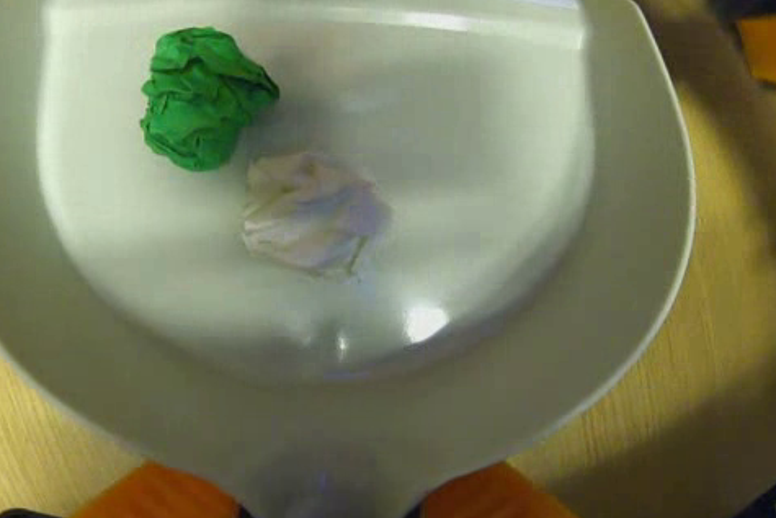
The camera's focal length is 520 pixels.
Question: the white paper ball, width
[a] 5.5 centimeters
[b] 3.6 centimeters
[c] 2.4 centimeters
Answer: [b]

